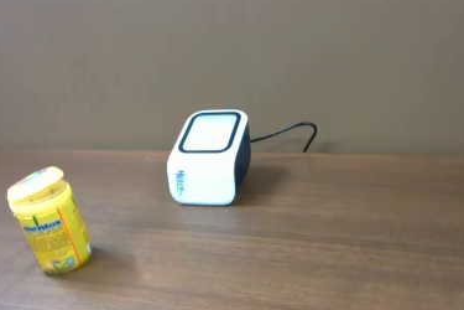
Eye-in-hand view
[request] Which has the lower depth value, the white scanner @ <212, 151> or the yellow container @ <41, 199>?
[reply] Looks like the yellow container.
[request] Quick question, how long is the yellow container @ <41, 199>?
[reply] I'd say 10.2 cm.
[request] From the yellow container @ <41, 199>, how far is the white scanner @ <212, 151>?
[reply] I get 20.0 cm.
